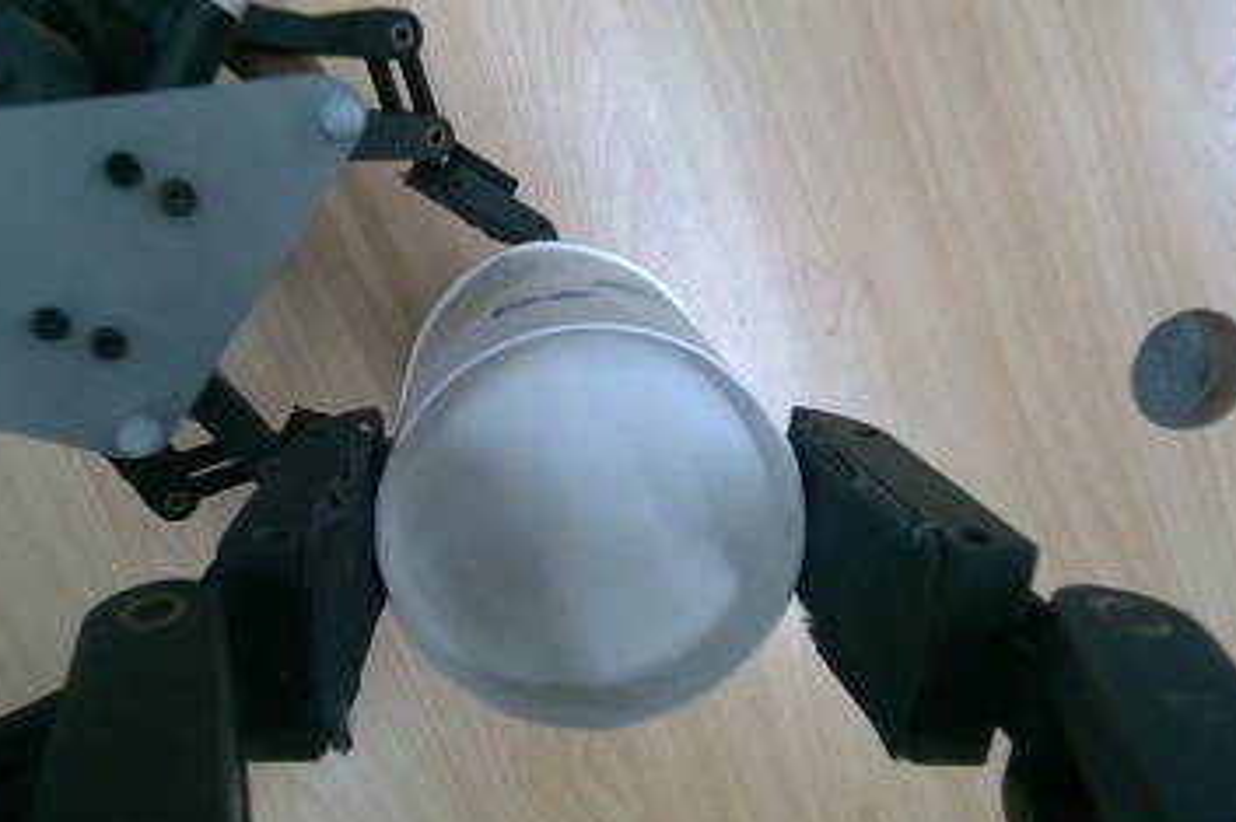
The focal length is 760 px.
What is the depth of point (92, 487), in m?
0.303
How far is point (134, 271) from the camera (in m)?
0.105
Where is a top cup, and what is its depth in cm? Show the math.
Position in the image: (589, 526)
Edges: (410, 639), (725, 361)
Size in pixels = sqrt((725 - 410)^2 + (639 - 361)^2) = 420 px
True size: about 5.0 cm
Depth = focal length * true size / size in pixels = 760 * 5.0 / 420 = 9.0 cm
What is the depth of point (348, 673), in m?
0.082
